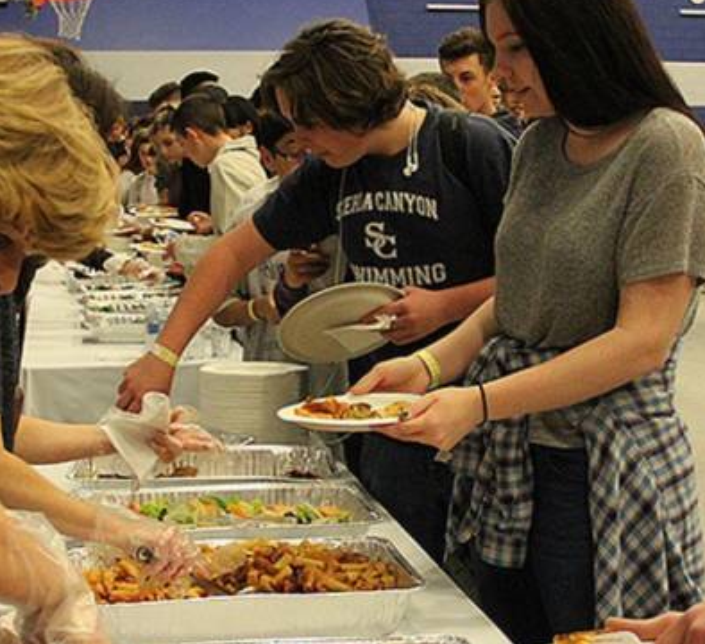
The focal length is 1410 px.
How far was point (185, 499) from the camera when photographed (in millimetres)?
2458

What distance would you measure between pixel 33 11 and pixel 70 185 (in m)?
7.36

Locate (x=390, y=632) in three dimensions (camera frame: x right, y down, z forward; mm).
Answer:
(52, 423, 1905)

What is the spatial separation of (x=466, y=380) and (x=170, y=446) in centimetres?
52

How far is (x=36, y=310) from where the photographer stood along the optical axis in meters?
5.36

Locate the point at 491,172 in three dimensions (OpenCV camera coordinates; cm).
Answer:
(25, -27, 251)

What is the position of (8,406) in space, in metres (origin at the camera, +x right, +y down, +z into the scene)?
(-0.50, 0.12, 2.05)

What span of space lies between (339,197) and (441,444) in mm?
905

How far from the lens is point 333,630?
1.87 metres

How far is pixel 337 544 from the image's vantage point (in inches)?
84.5

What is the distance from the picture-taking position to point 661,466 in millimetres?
1991

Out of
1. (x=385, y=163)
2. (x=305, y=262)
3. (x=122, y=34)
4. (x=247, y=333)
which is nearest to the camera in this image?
(x=385, y=163)

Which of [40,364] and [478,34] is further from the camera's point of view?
[478,34]

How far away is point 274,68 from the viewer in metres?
2.61

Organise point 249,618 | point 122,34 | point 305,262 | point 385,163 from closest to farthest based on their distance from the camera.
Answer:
point 249,618 < point 385,163 < point 305,262 < point 122,34

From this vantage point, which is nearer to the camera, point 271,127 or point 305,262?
point 305,262

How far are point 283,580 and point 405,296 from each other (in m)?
0.70

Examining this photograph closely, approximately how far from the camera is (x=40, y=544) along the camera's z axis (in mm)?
1122

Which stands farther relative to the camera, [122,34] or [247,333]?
[122,34]

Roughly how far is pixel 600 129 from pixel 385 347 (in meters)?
0.80

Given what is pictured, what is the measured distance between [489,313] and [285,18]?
988cm

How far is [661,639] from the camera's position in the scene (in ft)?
3.62

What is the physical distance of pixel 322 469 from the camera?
276cm
